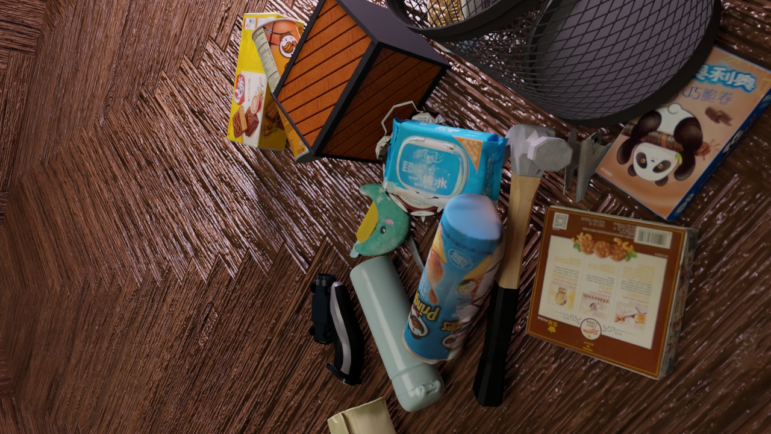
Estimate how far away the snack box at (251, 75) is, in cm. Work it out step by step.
Opposite edges: (275, 13), (254, 147)
True size across the view ≈ 24.4 cm
Apparent size = √((275 - 254)² + (147 - 13)²) = 136 px
Focal length ≈ 550 px
Distance from the camera = focal length × true size / apparent size = 550 × 24.4 / 136 = 98.7 cm
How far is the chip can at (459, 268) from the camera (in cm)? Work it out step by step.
Opposite edges: (485, 195), (429, 363)
True size across the view ≈ 20.3 cm
Apparent size = √((485 - 429)² + (363 - 195)²) = 177 px
Distance from the camera = focal length × true size / apparent size = 550 × 20.3 / 177 = 63.1 cm
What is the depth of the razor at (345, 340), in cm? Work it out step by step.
Opposite edges: (345, 285), (341, 381)
True size across the view ≈ 14.7 cm
Apparent size = √((345 - 341)² + (381 - 285)²) = 96 px
Distance from the camera = focal length × true size / apparent size = 550 × 14.7 / 96 = 84.2 cm
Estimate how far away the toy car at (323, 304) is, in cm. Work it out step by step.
Opposite edges: (323, 273), (320, 343)
True size across the view ≈ 11.2 cm
Apparent size = √((323 - 320)² + (343 - 273)²) = 70 px
Distance from the camera = focal length × true size / apparent size = 550 × 11.2 / 70 = 88.0 cm
